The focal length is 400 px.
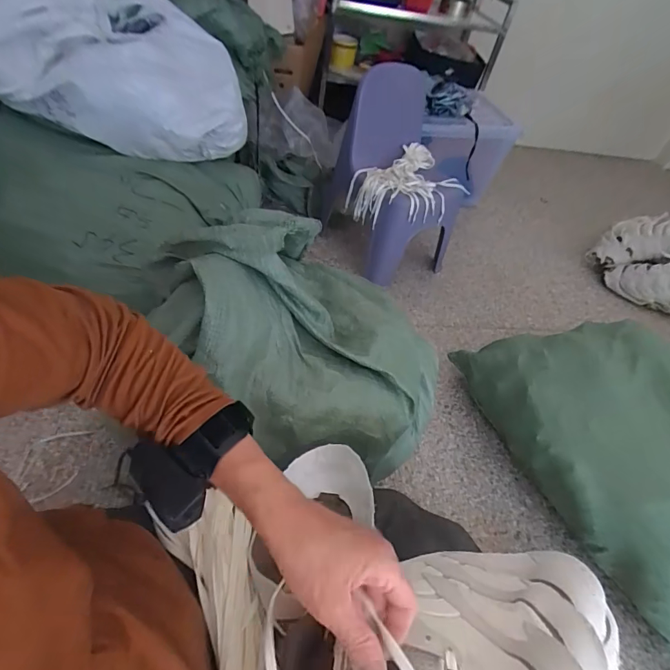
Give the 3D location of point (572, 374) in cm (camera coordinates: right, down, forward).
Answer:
(52.5, 8.4, 92.6)

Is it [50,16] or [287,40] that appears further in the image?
[287,40]

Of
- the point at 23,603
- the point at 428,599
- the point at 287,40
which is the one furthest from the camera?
the point at 287,40

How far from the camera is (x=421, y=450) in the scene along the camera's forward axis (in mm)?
1034

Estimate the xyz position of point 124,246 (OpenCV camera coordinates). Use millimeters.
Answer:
(-482, -203, 896)

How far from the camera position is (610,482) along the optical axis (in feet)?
2.611

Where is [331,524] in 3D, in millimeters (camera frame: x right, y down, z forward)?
(-4, 138, 302)

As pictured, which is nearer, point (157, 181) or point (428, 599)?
point (428, 599)

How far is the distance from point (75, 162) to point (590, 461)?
1294 millimetres

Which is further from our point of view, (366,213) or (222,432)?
(366,213)

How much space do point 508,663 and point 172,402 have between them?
0.315 meters

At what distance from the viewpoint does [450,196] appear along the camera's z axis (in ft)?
4.145

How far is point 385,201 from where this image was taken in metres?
1.214

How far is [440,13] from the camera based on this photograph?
59.53 inches

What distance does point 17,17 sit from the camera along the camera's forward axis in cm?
81.2

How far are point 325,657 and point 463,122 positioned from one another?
5.460 ft

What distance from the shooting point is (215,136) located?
1.017 m

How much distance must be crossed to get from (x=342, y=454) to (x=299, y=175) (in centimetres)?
123.3

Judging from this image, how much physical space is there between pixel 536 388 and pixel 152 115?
1065mm

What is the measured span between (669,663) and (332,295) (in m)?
0.944

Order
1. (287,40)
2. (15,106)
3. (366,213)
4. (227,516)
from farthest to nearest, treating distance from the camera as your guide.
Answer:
(287,40) → (366,213) → (15,106) → (227,516)

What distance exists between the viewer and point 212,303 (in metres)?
0.512

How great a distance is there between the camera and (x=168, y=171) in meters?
0.991
